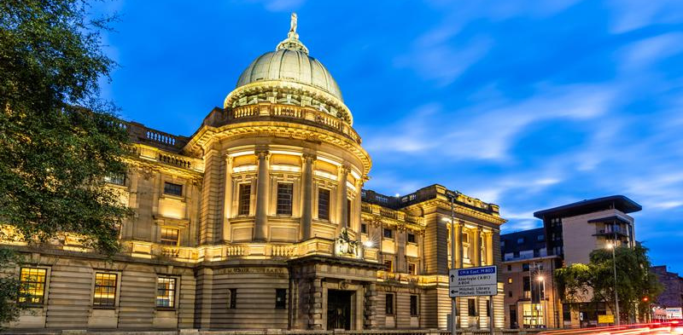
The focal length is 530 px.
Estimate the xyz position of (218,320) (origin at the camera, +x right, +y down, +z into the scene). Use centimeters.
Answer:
(-891, 1110, 3853)

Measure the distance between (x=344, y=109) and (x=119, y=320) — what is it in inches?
1128

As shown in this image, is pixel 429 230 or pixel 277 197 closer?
pixel 277 197

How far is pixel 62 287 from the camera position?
114 ft

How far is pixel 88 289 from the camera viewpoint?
35906 mm

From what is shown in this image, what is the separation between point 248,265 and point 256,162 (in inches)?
330

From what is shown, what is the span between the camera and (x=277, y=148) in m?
42.4

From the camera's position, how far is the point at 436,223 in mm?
61188

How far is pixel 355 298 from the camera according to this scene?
39.7 meters

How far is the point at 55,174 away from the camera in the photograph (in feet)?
59.1

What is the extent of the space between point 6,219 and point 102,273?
2204 cm

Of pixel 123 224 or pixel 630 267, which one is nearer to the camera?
pixel 123 224

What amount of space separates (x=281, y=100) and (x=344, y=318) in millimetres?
20412

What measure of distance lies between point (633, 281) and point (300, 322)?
158 ft

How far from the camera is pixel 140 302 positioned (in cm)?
3784

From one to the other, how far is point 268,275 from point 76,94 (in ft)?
73.5

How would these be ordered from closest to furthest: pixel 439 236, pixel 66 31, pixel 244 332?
pixel 66 31 < pixel 244 332 < pixel 439 236

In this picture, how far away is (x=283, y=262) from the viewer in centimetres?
3856

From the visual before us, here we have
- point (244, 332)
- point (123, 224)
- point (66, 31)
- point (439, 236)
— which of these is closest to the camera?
point (66, 31)

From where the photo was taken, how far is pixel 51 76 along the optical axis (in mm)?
17672

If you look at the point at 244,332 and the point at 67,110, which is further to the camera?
the point at 244,332

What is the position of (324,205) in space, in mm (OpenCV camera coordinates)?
(-1387, 3201, 44438)

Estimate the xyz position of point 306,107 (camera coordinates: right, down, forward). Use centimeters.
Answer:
(-284, -492, 4388)
